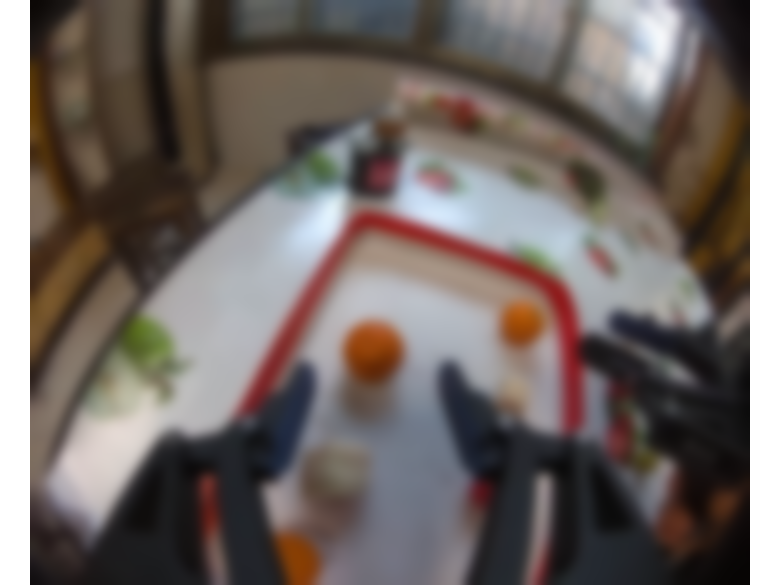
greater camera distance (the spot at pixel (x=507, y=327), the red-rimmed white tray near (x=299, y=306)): the spot at pixel (x=507, y=327)
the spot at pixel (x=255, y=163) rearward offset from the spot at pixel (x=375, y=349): 1441 mm
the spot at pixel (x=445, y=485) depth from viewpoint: 133 mm
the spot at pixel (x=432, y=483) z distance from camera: 134 mm
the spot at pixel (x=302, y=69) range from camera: 1035 mm
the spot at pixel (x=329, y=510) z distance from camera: 118 mm
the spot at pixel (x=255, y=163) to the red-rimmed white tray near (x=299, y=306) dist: 1851 mm
